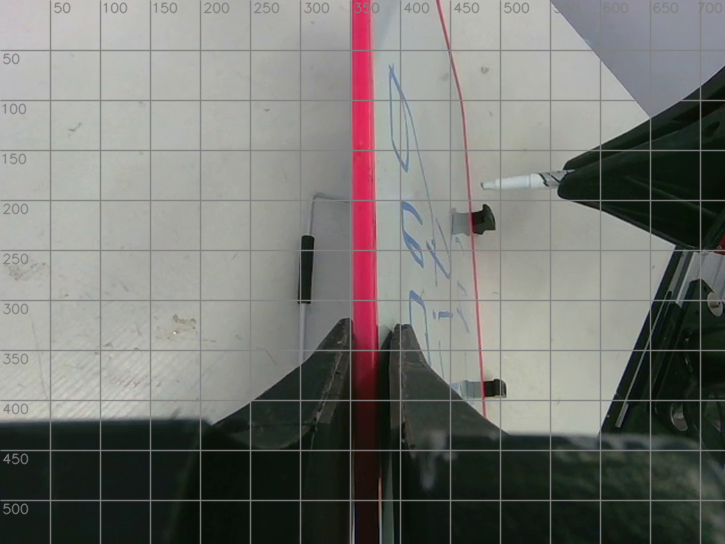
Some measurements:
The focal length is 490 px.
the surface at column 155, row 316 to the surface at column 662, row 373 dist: 19.6 inches.
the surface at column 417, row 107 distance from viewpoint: 8.7 inches.
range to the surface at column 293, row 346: 14.4 inches.
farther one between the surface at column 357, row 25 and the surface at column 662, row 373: The surface at column 662, row 373.
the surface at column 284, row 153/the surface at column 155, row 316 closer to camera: The surface at column 155, row 316.
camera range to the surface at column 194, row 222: 14.2 inches.
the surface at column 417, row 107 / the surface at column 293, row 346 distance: 8.2 inches.
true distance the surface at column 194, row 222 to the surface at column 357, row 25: 9.6 inches.
